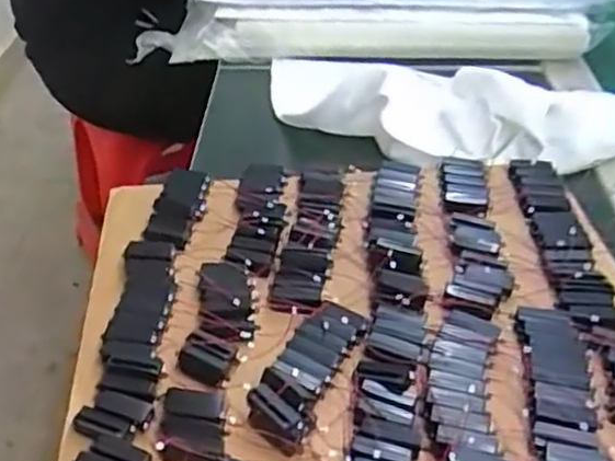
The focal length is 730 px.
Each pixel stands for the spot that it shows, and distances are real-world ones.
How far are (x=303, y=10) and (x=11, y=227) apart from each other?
1142 mm

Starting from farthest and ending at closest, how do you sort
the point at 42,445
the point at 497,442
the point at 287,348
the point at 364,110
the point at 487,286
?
the point at 42,445 → the point at 364,110 → the point at 487,286 → the point at 287,348 → the point at 497,442

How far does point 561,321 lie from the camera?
1.316 feet

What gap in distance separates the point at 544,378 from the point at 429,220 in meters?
0.13

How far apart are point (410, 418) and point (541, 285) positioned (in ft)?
0.43

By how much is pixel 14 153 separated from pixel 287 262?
1.60 metres

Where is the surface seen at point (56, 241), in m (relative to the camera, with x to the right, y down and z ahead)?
(-0.541, 0.024, 1.545)

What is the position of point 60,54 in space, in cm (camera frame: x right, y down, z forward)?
(-36.8, -26.4, 106.2)

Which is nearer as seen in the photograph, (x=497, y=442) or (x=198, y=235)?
(x=497, y=442)

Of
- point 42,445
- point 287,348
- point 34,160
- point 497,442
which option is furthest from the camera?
point 34,160

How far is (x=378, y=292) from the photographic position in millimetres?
417

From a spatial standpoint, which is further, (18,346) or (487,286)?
(18,346)

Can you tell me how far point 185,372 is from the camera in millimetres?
372

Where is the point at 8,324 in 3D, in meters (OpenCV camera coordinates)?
(-0.570, 0.180, 1.363)

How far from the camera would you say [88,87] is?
3.569 ft

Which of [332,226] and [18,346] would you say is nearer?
[332,226]

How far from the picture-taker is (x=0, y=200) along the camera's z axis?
168.7cm

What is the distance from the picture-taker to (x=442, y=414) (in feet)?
1.16

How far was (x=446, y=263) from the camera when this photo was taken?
43.7 cm

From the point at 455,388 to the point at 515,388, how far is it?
0.03 metres

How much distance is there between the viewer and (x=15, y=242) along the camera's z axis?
153.7 centimetres

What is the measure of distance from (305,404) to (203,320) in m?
0.08

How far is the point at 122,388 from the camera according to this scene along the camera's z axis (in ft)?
1.18
